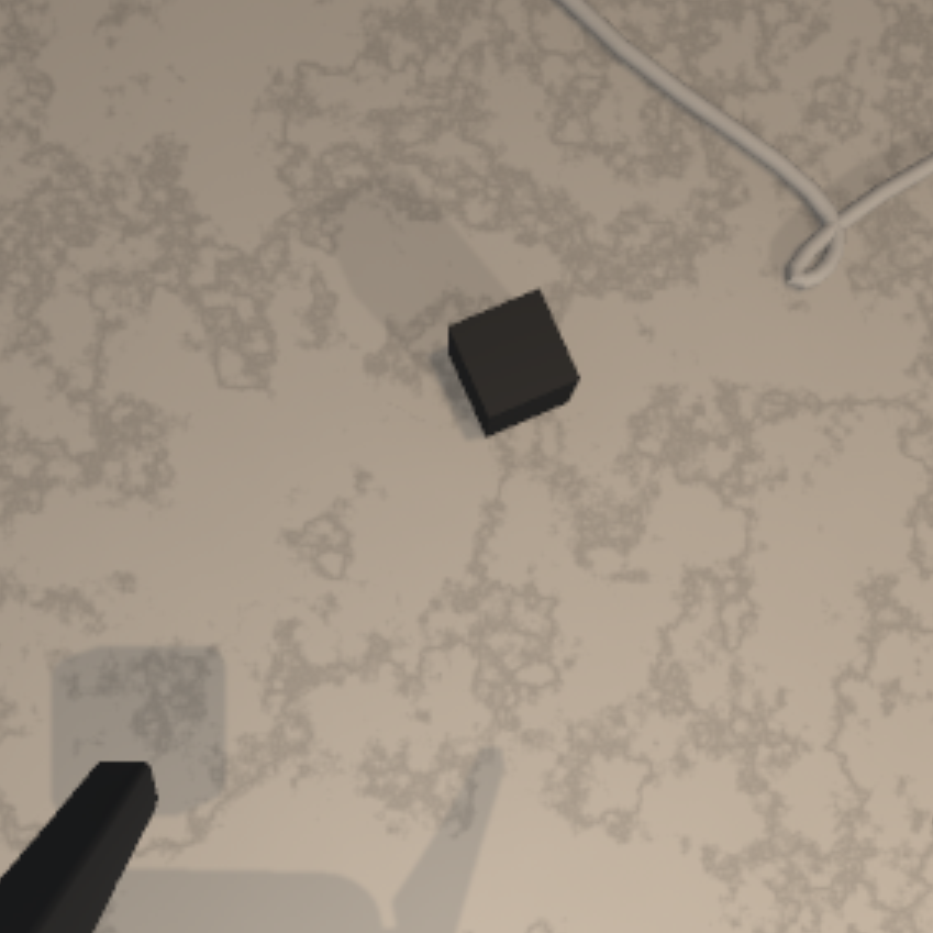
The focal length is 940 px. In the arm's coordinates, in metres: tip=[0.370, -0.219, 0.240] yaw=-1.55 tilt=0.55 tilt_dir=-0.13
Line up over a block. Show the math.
Block: at (512, 364)
Spot straight below the gripper: (485, 686)
Offset right in the image: about 0.005 m
Offset up in the image: about 0.105 m
Image right, in the arm's axes = (cos(yaw), sin(yaw)) = (cos(-1.55), sin(-1.55)) = (0.021, -1.000)
Image up, in the arm's axes = (-sin(yaw), cos(yaw)) = (1.000, 0.021)
Move = offset right * image right + offset up * image up = 0.005 * (0.021, -1.000) + 0.105 * (1.000, 0.021) = (0.105, -0.003) m
Goal = tip + move = (0.370, -0.219) + (0.105, -0.003) = (0.475, -0.222) m
Distance to move = sqrt(0.105^2 + (-0.003)^2) = 0.105 m
Lined up already (within 0.02 m)? 0.105 >= 0.02, so no
